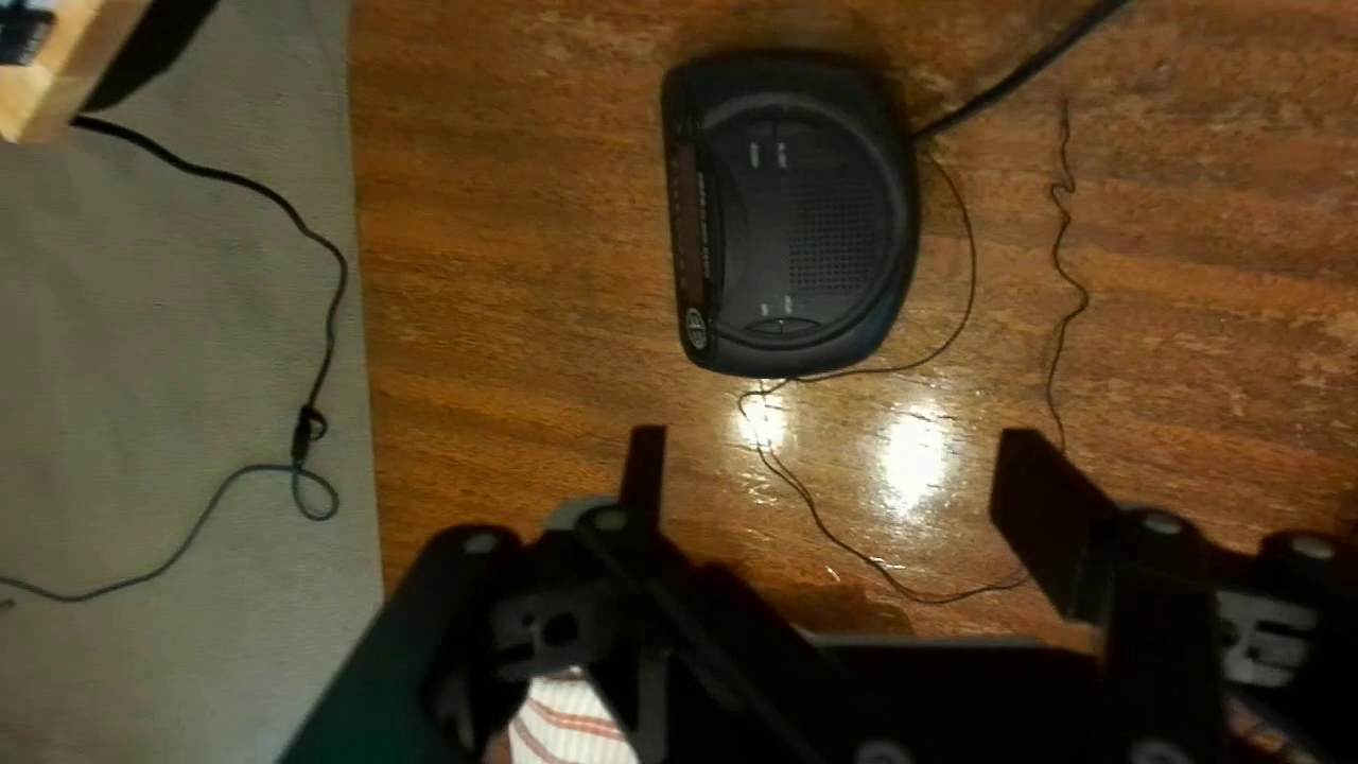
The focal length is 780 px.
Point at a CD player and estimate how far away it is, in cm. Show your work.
Location: (796, 213)
Opposite edges: (782, 49), (806, 376)
Span in the image = sqrt((806 - 782)**2 + (376 - 49)**2) = 328 px
Actual span ~ 13.1 cm
Distance from the camera = focal length * actual span / span in the image = 780 * 13.1 / 328 = 31.2 cm
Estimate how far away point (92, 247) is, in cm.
138.0
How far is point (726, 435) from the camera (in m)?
0.402
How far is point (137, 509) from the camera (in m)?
1.600
